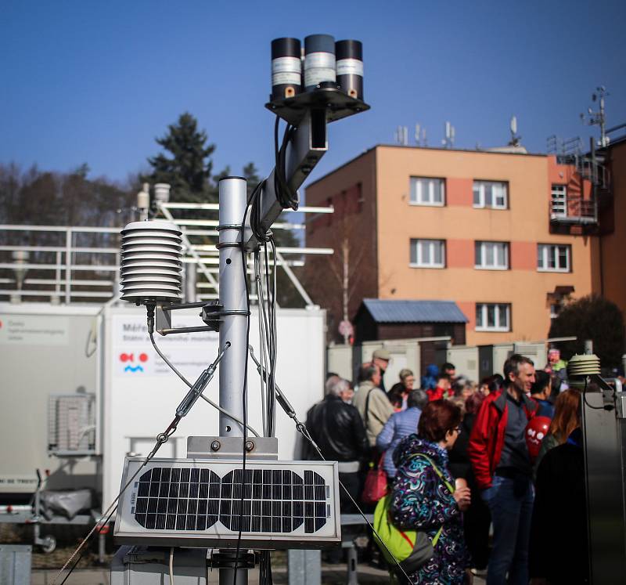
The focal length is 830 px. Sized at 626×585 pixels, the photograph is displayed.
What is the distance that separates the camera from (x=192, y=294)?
1034 centimetres

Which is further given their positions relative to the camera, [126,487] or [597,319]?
[597,319]

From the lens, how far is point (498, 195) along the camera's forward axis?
44.1 meters

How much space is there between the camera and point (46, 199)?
182 feet

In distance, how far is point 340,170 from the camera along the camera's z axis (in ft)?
152

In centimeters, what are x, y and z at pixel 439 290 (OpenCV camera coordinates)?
(650, -12, 4284)

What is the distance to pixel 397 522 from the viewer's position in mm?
4840

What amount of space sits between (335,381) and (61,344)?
11.1 ft

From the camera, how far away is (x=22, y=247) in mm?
11891

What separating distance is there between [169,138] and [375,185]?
70.8 feet

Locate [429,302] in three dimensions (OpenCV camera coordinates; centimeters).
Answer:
(559, 49, 4006)

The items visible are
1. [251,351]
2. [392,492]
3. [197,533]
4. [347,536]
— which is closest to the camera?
[197,533]

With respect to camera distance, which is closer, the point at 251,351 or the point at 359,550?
the point at 251,351

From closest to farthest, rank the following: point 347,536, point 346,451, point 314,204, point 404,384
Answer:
point 347,536
point 346,451
point 404,384
point 314,204

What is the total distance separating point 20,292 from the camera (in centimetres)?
1069

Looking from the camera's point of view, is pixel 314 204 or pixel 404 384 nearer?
pixel 404 384

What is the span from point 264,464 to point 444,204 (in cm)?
4039

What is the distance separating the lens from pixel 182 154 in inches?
2270

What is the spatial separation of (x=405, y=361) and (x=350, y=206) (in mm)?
23362

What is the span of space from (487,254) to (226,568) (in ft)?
137

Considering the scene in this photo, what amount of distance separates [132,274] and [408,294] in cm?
3923

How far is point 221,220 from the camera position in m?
3.81

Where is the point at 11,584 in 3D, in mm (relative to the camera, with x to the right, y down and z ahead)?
(-1806, 1748, 4984)
